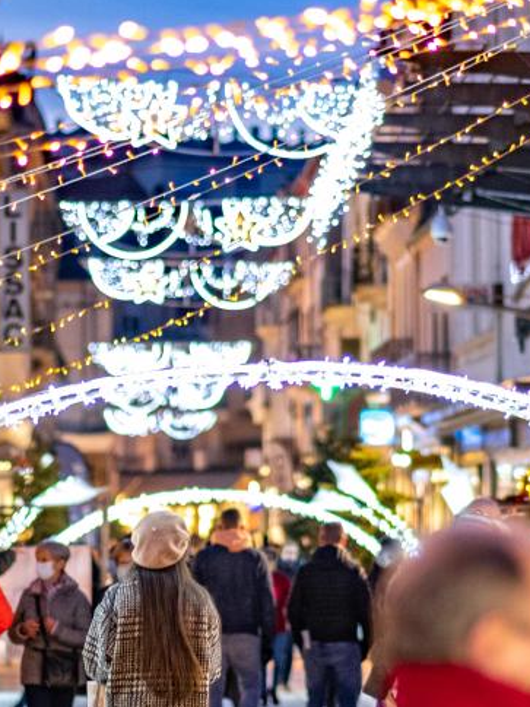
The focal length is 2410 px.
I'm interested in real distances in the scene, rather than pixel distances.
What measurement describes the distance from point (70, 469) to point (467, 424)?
37.5ft

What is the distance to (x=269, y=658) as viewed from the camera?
822 inches

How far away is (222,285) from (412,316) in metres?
34.4

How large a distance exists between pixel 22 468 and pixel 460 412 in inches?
410

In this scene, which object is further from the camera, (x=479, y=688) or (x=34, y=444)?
(x=34, y=444)

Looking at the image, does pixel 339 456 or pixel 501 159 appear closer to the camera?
pixel 501 159

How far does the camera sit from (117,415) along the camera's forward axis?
210 ft

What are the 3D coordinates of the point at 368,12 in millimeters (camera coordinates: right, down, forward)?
(691, -2273, 16005)

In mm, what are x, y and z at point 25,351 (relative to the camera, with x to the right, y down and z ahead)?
(-6338, -59, 63782)

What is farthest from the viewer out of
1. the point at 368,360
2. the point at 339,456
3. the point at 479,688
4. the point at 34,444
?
the point at 368,360

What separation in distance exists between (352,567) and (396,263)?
45427 mm

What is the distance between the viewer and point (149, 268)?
27.2 m

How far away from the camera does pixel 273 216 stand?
909 inches

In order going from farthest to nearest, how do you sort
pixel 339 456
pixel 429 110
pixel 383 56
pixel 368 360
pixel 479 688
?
pixel 368 360 > pixel 339 456 > pixel 429 110 > pixel 383 56 > pixel 479 688

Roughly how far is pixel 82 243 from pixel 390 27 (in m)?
7.69

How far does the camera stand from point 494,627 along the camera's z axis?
3806mm

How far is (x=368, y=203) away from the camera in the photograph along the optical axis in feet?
219

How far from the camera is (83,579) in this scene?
914 inches

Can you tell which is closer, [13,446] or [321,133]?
[321,133]

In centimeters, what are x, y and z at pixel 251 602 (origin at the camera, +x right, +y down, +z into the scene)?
(-11, 203, 1970)

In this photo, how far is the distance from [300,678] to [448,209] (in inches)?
289

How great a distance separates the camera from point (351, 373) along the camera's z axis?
596 inches

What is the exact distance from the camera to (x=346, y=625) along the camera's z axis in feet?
63.0
